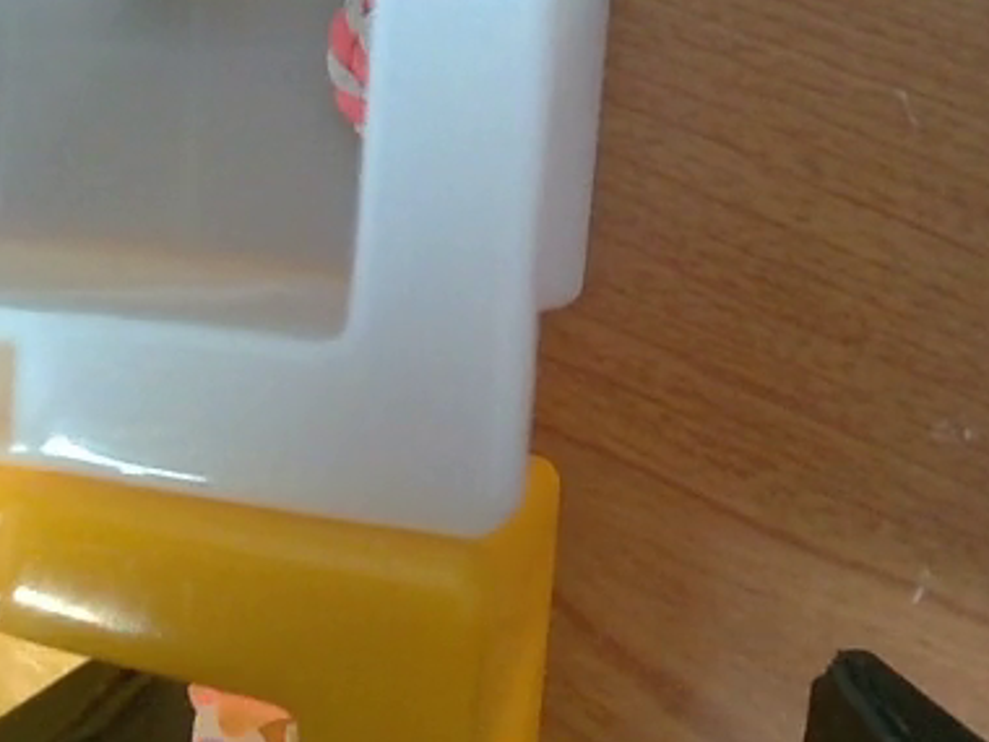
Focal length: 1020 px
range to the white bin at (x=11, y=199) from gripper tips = 11 cm
